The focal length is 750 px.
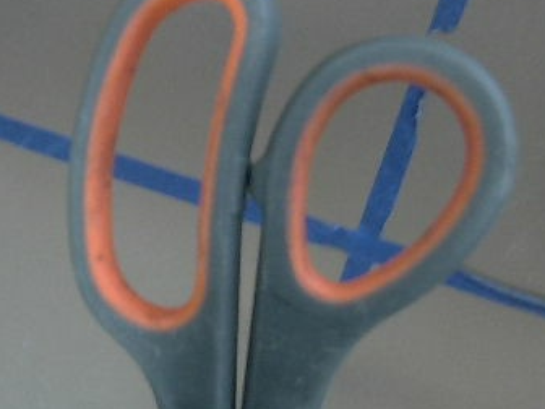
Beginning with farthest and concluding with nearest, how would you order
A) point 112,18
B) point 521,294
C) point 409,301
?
point 521,294 → point 112,18 → point 409,301

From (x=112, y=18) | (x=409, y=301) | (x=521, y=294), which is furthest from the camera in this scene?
(x=521, y=294)

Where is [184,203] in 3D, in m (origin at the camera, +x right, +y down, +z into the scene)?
(-0.035, 0.000, 0.295)

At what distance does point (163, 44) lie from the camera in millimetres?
286

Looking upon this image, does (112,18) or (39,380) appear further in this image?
(39,380)

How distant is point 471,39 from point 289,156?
0.171 m

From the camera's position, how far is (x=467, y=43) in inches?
11.29

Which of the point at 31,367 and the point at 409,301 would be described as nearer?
the point at 409,301

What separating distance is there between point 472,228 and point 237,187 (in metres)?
0.143

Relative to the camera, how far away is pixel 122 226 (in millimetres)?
295

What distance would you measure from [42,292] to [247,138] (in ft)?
0.615

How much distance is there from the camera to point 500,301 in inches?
11.79

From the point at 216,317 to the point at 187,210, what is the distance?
0.157 metres

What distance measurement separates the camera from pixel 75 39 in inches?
11.27

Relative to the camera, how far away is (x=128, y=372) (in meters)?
0.304

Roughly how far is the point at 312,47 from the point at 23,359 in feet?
0.562

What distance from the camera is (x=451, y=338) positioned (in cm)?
30.1

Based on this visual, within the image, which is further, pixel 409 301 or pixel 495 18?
pixel 495 18

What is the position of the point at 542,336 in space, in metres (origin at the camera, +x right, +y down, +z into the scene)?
(0.102, 0.051, 0.301)

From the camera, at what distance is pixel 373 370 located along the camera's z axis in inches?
11.95

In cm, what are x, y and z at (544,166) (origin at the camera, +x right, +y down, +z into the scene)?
(10.0, -1.4, 29.3)

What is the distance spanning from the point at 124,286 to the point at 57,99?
6.47 inches

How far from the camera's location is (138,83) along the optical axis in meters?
0.288
